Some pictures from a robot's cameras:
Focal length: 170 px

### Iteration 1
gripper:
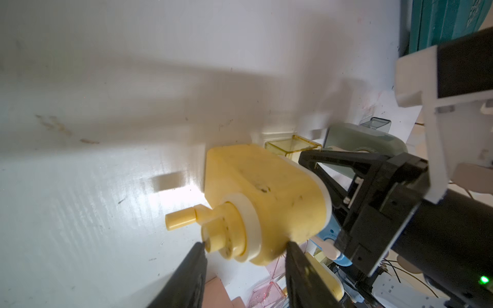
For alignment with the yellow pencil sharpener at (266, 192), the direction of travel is right.
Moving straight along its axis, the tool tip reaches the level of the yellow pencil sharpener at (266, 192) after 1.5 cm.

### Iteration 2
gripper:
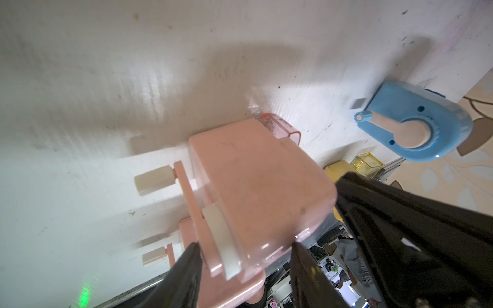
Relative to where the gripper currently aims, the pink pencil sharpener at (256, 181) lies 0.5 cm right and 3.4 cm up.

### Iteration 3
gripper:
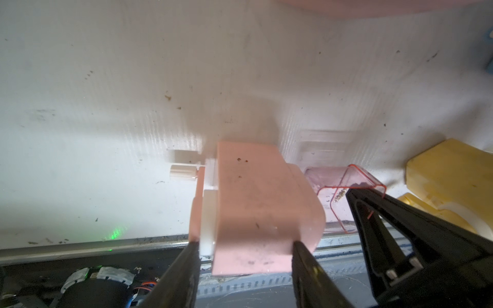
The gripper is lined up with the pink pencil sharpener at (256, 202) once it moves 0.6 cm right and 2.5 cm up.

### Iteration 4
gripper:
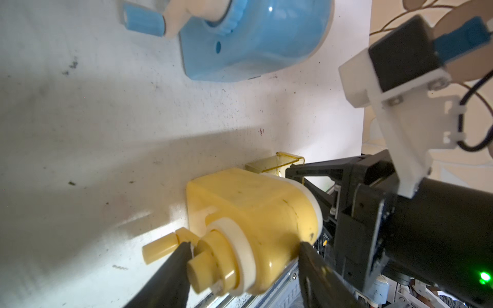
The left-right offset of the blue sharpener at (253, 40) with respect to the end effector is 0.4 cm right.

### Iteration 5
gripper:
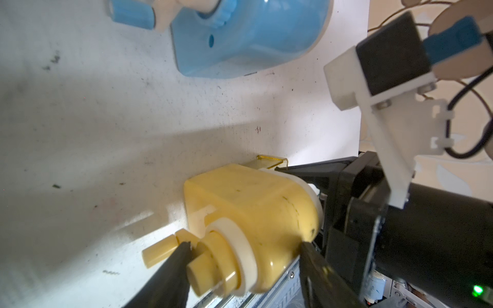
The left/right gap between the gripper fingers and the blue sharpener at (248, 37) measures 0.1 cm right.
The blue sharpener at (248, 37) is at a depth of 7.2 cm.

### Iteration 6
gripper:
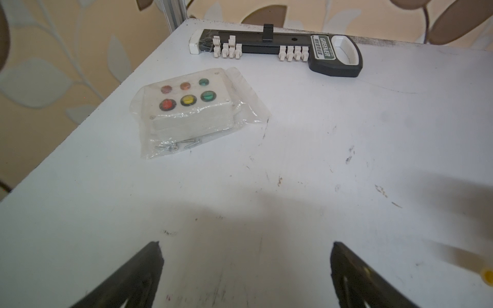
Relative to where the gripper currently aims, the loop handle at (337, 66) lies 13.3 cm right and 8.1 cm up.
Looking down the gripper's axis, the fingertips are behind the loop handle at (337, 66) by 21.3 cm.
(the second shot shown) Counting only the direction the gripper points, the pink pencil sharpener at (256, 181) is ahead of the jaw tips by 1.3 cm.
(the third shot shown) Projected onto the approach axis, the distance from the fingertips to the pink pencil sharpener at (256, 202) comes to 0.8 cm.
